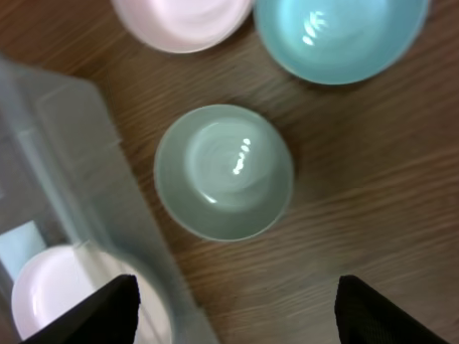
Operator: In the eye-in-hand camera, how far vertically is the blue bowl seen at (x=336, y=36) from the gripper's approach line?
Robot: The blue bowl is 6.3 cm up.
Operator: Forward gap along the gripper's axis between gripper tips and the blue bowl?
Robot: 23.4 cm along the approach axis.
Operator: lateral offset of the blue bowl from the end effector's fingertips.
Robot: From here, 8.9 cm right.
